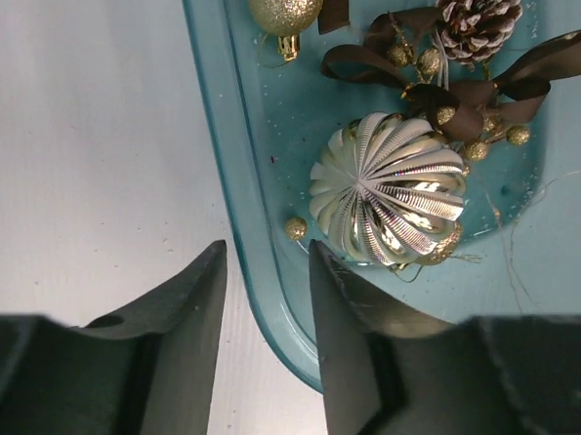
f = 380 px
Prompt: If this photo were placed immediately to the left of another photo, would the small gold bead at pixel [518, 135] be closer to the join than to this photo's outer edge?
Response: Yes.

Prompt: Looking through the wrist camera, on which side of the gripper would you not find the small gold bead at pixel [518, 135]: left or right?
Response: Left.

